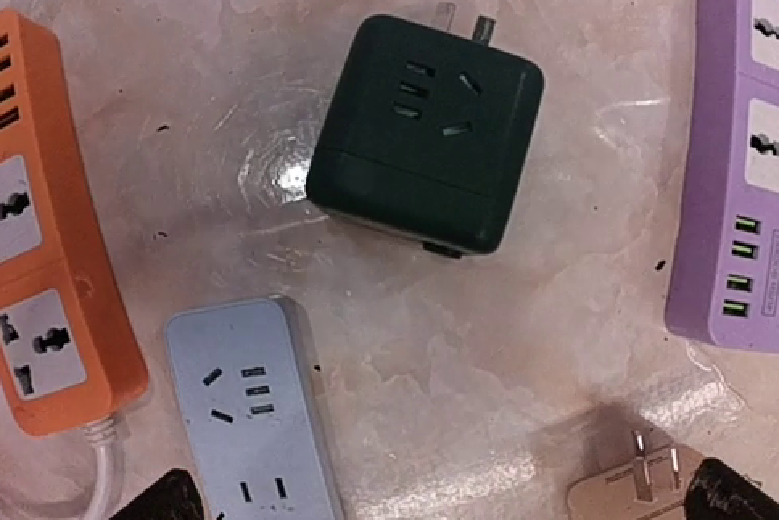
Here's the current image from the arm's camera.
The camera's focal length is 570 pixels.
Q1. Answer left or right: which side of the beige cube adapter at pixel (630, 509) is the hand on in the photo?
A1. Left

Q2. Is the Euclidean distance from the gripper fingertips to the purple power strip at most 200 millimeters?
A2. Yes

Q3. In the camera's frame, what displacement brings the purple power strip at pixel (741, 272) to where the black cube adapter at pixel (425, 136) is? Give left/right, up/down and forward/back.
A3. 114 millimeters to the left, then 42 millimeters up, then 36 millimeters back

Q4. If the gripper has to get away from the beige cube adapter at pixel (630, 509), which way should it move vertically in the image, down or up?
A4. Up

